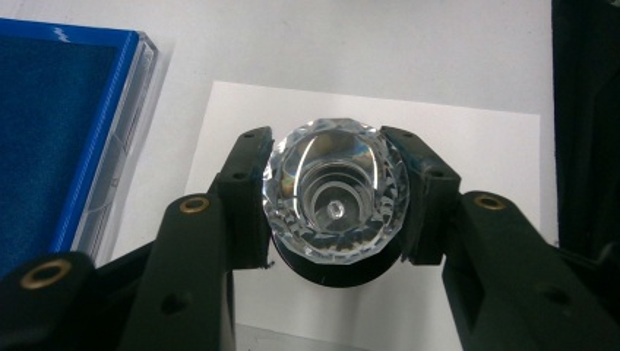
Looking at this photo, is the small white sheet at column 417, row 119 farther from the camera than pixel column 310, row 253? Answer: yes
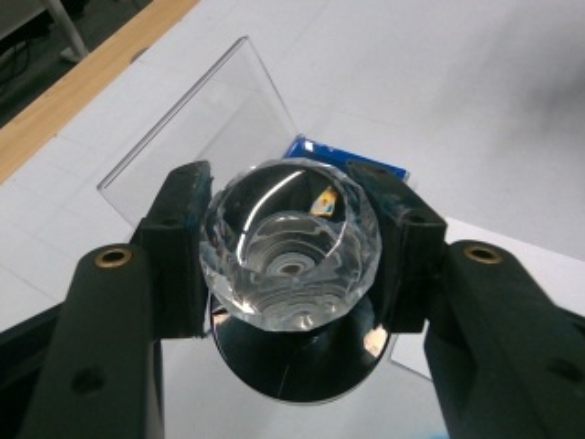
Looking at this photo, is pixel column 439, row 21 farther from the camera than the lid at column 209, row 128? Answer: yes
